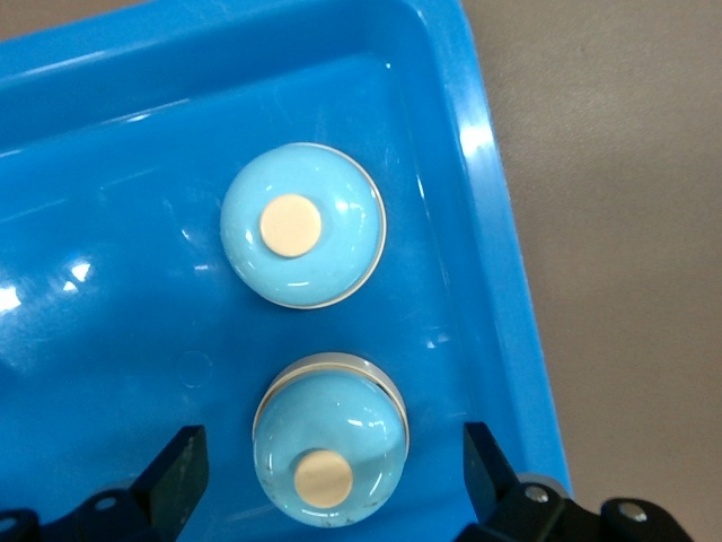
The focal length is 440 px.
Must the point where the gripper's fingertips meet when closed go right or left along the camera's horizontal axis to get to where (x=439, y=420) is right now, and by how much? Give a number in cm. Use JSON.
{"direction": "right", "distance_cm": 4.3}

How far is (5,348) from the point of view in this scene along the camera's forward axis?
0.185 m

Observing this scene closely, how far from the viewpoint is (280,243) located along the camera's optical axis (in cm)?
14.0

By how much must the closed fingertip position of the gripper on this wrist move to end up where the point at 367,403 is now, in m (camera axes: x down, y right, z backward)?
(-0.013, 0.012, 0.007)

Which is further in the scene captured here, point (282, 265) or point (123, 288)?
point (123, 288)

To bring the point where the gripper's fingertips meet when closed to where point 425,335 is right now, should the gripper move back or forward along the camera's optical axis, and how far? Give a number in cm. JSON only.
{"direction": "forward", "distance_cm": 1.9}

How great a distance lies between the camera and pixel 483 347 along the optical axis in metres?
0.167

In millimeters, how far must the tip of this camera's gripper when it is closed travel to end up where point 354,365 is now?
26

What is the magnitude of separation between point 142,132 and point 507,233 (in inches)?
5.85

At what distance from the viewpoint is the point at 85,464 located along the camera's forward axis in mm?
190

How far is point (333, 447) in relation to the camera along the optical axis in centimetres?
14.9

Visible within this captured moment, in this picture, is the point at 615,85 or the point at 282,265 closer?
the point at 282,265

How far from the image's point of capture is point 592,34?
0.573 ft

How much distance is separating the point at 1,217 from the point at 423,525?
0.223 m

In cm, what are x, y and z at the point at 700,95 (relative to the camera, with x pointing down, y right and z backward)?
(-7.2, 13.7, -17.6)

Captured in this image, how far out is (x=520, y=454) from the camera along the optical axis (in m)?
0.159

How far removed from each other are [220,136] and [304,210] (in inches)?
2.55

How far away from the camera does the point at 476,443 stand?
0.133 metres

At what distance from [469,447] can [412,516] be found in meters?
0.075

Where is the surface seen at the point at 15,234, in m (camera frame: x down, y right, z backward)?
(-0.016, -0.146, -0.181)

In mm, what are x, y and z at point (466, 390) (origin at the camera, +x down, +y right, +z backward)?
(50, 43, -184)

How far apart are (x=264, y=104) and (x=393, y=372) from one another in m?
0.122

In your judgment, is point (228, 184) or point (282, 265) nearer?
point (282, 265)

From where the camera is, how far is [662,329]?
18.5cm

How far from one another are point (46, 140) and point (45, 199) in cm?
2.4
